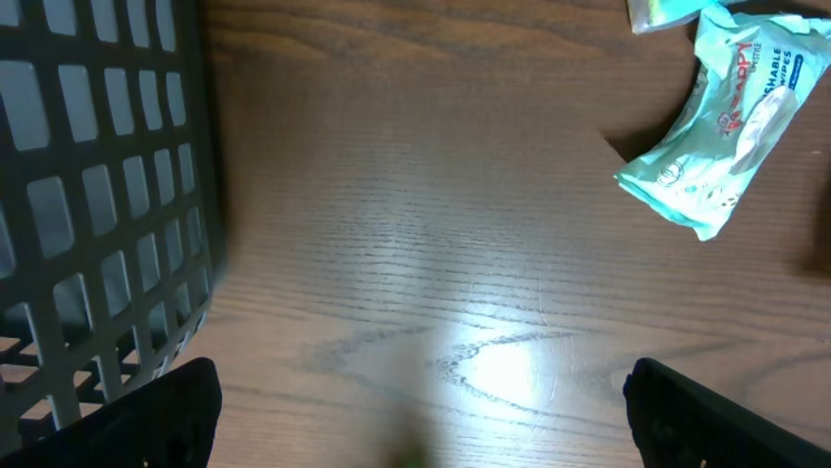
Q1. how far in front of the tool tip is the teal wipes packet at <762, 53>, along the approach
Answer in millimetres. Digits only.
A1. 144

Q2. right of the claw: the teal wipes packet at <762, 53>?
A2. Yes.

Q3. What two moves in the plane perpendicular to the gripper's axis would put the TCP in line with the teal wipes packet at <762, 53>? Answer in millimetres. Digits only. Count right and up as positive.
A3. (163, 62)

